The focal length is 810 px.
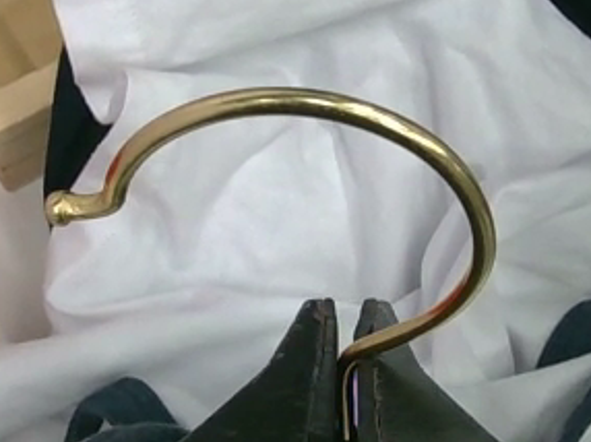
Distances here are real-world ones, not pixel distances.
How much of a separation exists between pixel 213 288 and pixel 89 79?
0.270 feet

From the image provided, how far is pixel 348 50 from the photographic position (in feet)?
0.937

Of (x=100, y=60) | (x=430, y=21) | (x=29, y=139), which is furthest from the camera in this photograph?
(x=29, y=139)

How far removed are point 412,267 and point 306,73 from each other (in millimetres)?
79

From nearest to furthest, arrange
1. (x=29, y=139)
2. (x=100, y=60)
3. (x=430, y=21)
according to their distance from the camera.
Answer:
1. (x=100, y=60)
2. (x=430, y=21)
3. (x=29, y=139)

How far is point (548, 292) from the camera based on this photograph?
285mm

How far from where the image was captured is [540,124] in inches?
10.86

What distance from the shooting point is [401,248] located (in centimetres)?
29.1

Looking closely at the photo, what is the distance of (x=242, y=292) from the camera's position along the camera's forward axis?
286mm

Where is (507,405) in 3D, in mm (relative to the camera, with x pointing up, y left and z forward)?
(-59, -68, 254)

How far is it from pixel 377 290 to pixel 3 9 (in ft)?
0.711

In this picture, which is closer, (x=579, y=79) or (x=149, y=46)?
(x=149, y=46)

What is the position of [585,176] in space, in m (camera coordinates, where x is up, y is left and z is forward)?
(0.015, -0.100, 0.272)

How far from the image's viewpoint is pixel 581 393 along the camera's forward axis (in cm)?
26.2

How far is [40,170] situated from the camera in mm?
343

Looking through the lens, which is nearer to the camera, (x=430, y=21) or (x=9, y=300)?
(x=430, y=21)

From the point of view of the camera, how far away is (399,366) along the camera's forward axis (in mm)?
108

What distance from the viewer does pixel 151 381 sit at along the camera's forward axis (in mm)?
272

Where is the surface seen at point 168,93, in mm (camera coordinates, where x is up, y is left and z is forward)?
(39, 38, 248)

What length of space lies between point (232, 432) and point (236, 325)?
0.619 ft

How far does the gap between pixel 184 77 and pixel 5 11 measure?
0.529 ft

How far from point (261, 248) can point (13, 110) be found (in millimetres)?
106
